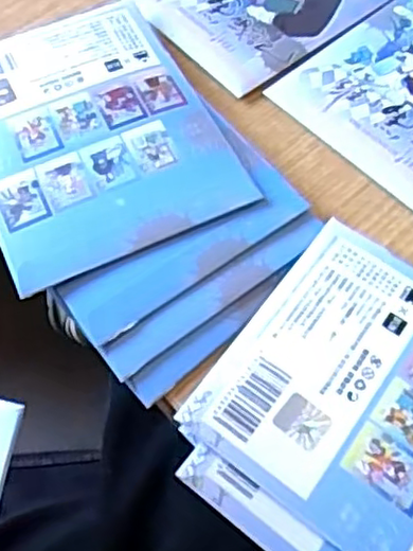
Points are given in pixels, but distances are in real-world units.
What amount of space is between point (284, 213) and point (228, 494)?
0.12m

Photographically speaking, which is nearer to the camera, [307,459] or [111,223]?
[307,459]

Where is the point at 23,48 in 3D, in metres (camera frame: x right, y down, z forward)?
(-0.092, -0.114, 0.336)

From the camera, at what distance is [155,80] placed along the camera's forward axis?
32.5 cm

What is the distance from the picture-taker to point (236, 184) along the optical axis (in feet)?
0.98

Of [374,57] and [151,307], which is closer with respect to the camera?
[151,307]

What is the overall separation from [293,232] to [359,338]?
53 mm

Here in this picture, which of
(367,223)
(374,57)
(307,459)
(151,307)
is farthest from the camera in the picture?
(374,57)

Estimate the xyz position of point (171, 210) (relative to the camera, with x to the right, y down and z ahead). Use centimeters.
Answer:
(-1.5, -2.8, 29.0)

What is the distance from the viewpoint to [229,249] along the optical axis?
0.29 m

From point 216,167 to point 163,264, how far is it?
0.05 meters

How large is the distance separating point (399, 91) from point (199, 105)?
9.7 cm

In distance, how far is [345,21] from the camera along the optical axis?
356 mm

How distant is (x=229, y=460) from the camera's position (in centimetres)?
24.9

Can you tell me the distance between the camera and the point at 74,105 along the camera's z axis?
0.32 metres

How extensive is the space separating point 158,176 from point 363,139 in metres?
0.10

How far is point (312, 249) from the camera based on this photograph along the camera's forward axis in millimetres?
289

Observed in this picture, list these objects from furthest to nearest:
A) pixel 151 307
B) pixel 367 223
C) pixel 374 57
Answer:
pixel 374 57 > pixel 367 223 > pixel 151 307

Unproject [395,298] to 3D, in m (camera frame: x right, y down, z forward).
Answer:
(0.073, 0.008, 0.277)

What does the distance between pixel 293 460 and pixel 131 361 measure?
0.07 m

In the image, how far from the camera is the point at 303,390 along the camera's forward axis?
258 mm

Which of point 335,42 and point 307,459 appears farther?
point 335,42

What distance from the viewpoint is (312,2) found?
360mm
